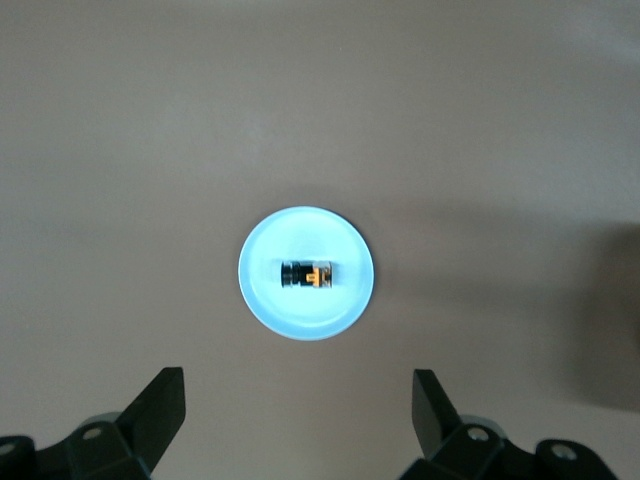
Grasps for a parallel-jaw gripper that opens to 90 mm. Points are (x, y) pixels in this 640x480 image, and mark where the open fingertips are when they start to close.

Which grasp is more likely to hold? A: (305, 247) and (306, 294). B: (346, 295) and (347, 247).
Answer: A

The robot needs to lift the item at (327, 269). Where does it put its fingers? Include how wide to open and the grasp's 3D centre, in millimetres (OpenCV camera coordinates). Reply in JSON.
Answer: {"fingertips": [[308, 254], [308, 289]], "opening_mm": 50, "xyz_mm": [-20, 39, 534]}

